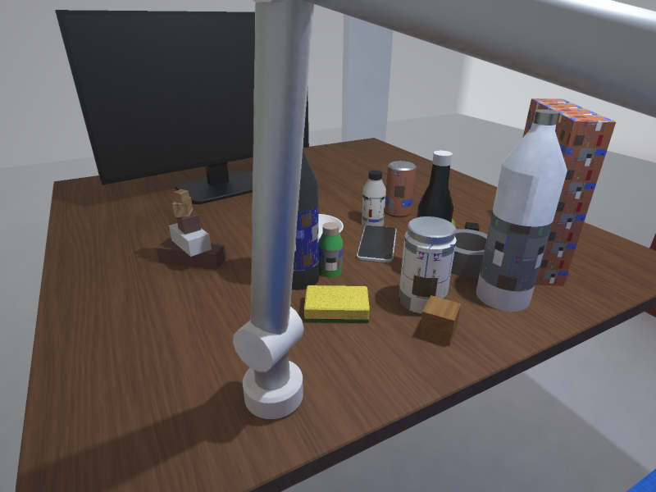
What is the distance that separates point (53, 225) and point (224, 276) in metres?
0.492

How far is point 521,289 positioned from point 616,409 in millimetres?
1341

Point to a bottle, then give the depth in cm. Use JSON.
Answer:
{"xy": [330, 250], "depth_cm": 75.7}

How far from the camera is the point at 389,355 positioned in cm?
60.3

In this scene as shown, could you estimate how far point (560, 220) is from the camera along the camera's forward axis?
2.305 ft

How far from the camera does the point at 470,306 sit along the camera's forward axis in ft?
2.318

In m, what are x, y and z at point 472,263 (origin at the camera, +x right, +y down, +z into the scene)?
(0.264, 0.032, 0.771)

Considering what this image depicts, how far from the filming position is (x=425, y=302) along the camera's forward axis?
668 mm

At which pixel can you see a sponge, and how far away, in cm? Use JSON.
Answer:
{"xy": [336, 304], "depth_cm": 66.4}

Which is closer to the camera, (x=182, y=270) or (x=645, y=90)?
(x=645, y=90)

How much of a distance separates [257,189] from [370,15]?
17.0cm

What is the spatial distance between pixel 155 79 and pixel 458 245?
2.577ft

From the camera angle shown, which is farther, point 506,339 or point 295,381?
point 506,339

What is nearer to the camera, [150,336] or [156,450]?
[156,450]

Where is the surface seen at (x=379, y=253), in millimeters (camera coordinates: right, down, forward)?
(103, 16, 847)

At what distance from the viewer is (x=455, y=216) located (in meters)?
1.029

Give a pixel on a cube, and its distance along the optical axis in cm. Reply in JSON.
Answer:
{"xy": [439, 320], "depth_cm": 61.0}

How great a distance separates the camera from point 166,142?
3.469 ft

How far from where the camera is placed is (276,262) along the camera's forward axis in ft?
1.344

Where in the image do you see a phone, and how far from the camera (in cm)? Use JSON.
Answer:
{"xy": [377, 244], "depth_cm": 88.0}

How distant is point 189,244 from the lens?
2.524ft
